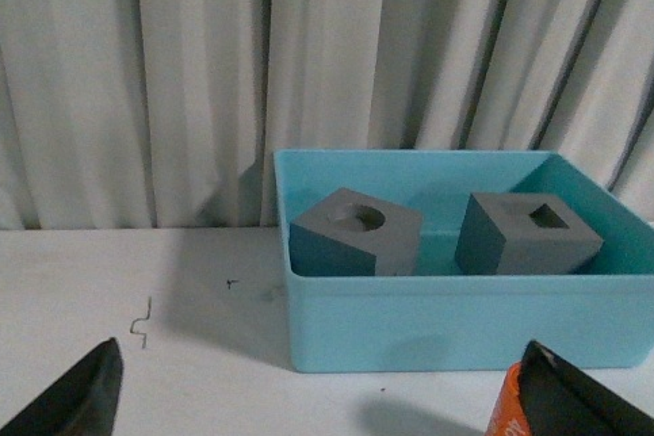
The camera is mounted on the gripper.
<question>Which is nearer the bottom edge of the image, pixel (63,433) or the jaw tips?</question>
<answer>Pixel (63,433) is closer to the bottom edge than the jaw tips.</answer>
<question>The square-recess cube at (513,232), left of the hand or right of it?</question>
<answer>It's right for the square-recess cube at (513,232).</answer>
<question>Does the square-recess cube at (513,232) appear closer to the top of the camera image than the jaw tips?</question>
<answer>Yes.</answer>
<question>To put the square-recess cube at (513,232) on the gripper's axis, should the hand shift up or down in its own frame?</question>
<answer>Go down.</answer>
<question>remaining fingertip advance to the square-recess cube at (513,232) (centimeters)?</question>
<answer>33.8 centimeters or so.</answer>
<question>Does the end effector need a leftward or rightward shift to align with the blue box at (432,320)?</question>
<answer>Confirmed: right.</answer>
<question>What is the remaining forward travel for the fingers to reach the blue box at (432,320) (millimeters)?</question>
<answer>Around 243 millimeters forward.</answer>
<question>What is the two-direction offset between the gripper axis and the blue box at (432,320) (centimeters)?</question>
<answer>Go 12.3 centimeters right and 19.2 centimeters down.</answer>
